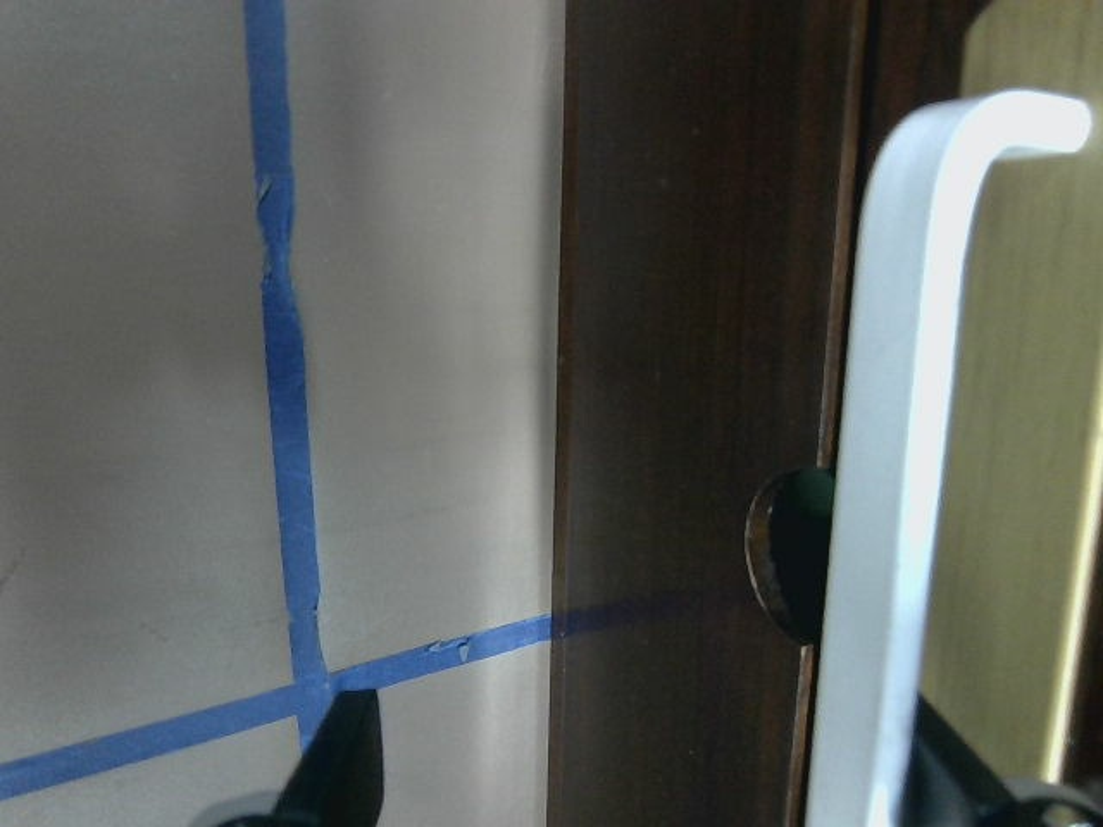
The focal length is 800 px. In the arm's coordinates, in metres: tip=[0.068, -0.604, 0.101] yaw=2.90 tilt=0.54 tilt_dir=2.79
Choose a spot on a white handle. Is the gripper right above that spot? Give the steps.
White handle: at (936, 159)
Going straight down, the gripper lands at: (424, 552)
Offset right in the image ≈ 0.014 m
Offset up in the image ≈ 0.098 m
Image right, in the arm's axes = (cos(yaw), sin(yaw)) = (cos(2.90), sin(2.90)) = (-0.971, 0.239)
Image up, in the arm's axes = (-sin(yaw), cos(yaw)) = (-0.239, -0.971)
Move = offset right * image right + offset up * image up = 0.014 * (-0.971, 0.239) + 0.098 * (-0.239, -0.971) = (-0.037, -0.092) m
New position = tip + move = (0.068, -0.604) + (-0.037, -0.092) = (0.031, -0.696) m
Length of the move = sqrt((-0.037)^2 + (-0.092)^2) = 0.099 m
Lined up (within 0.02 m)? 0.099 >= 0.02, so no
